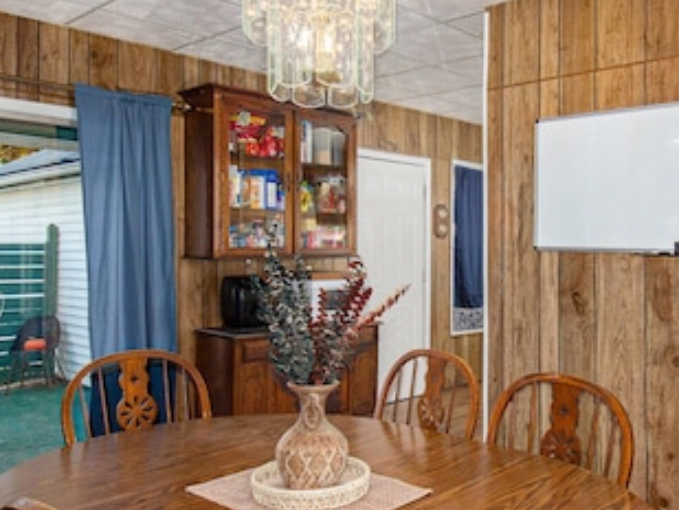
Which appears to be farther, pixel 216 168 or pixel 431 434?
pixel 216 168

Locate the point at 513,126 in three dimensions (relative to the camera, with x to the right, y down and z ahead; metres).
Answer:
(0.84, -0.62, 3.24)

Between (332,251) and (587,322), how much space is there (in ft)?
7.20

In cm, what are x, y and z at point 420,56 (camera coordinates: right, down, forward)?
(51, -120, 419)

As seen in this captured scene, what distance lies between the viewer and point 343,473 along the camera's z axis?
1649 mm

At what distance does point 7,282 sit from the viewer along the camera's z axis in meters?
4.03

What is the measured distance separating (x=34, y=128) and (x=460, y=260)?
11.5ft

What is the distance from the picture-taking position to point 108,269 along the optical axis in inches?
157

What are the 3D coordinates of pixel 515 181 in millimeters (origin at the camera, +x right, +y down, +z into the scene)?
(852, -352, 3230)

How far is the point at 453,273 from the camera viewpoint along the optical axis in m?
6.10

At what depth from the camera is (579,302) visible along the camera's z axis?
2.94m

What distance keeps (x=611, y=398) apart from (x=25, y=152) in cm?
345

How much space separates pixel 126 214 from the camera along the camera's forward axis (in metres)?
4.05

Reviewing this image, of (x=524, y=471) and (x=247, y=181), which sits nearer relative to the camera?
(x=524, y=471)

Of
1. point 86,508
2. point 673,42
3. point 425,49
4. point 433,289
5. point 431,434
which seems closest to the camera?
point 86,508

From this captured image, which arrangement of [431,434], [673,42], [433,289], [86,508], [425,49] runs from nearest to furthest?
[86,508], [431,434], [673,42], [425,49], [433,289]

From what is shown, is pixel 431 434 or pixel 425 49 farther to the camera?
pixel 425 49

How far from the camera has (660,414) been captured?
2624 mm

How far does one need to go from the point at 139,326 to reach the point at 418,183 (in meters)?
2.71

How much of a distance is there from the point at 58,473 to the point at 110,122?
252 cm

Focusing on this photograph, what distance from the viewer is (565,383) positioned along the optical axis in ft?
6.38

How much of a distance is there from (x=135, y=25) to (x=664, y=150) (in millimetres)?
2789

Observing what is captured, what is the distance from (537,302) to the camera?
3.12 meters
